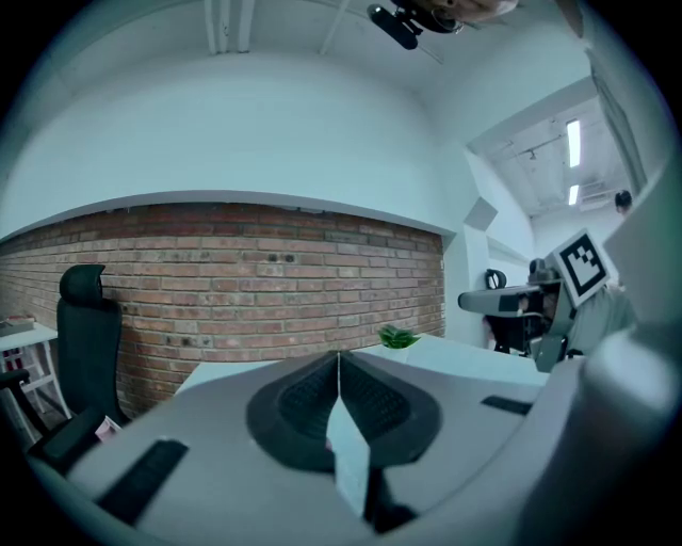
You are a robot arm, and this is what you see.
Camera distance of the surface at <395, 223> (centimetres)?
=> 83.8
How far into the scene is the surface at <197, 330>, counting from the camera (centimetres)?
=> 50.0
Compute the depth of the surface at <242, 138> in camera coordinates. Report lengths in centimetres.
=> 48.8
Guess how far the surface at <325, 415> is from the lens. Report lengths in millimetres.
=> 84
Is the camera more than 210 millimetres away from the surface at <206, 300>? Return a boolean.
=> True
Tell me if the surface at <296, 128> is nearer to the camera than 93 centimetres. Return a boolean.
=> True
